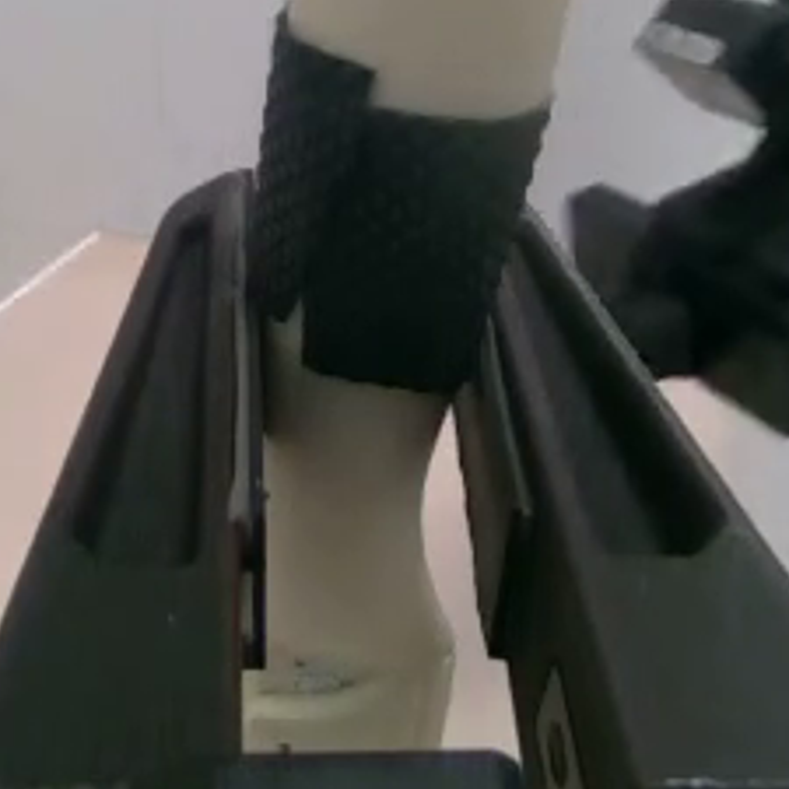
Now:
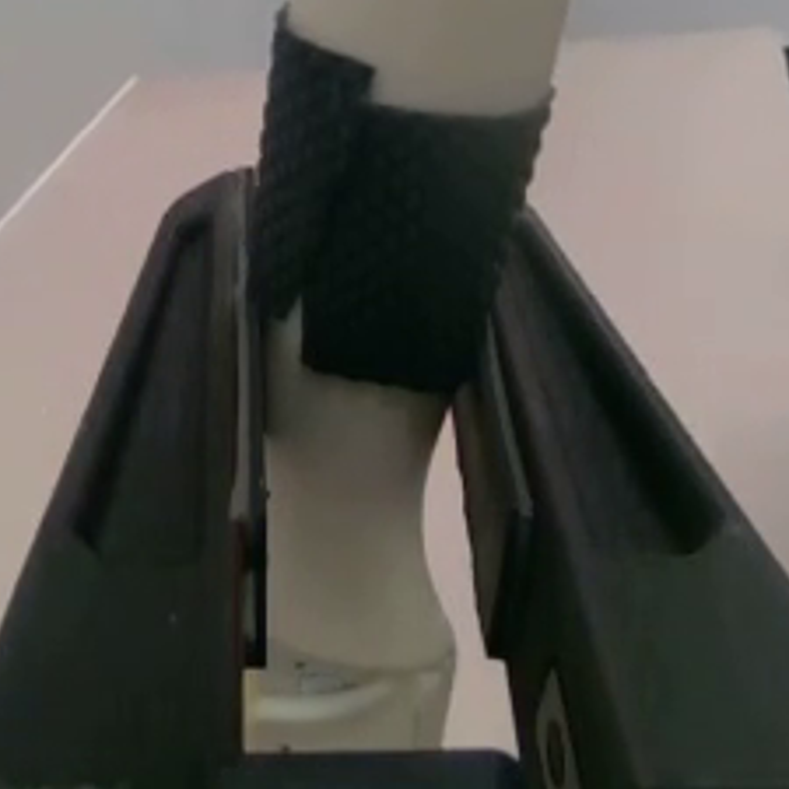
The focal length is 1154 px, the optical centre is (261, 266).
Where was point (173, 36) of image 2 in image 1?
[143, 199]
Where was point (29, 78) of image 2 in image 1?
out of view
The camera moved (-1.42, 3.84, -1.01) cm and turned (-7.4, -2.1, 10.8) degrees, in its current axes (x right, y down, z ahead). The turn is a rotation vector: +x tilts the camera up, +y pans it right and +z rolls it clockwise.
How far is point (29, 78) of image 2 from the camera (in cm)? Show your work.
Match in image 1: out of view, so can't triangulate
Depth by eye ~ 102.0 cm
